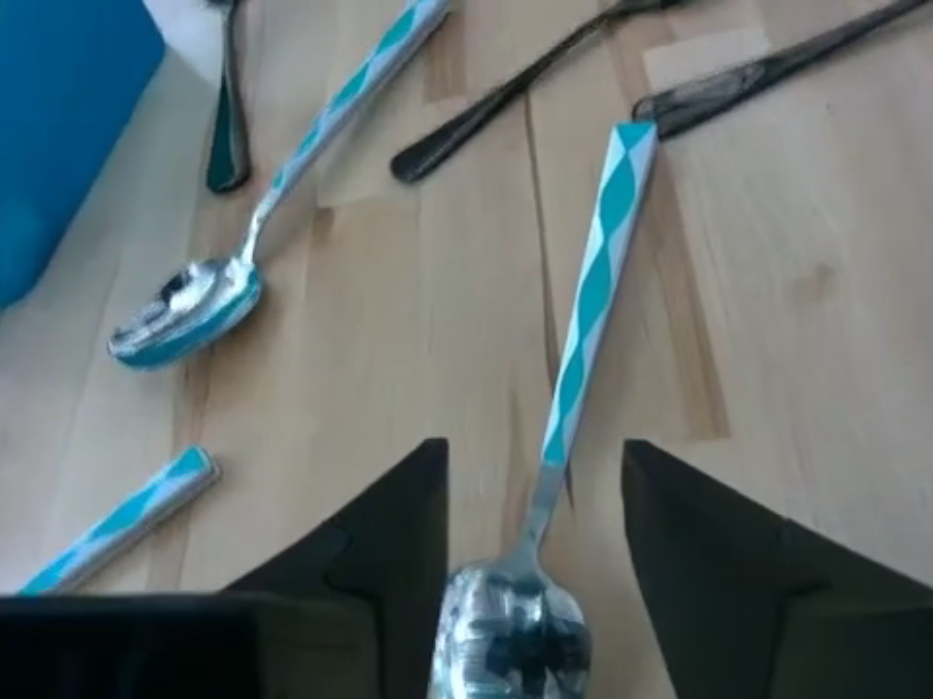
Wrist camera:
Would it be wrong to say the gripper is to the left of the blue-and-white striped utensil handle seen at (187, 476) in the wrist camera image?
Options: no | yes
yes

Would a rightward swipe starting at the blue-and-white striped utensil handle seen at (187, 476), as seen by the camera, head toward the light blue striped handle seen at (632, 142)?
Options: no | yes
yes

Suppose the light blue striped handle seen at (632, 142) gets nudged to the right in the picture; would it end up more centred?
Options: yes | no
no

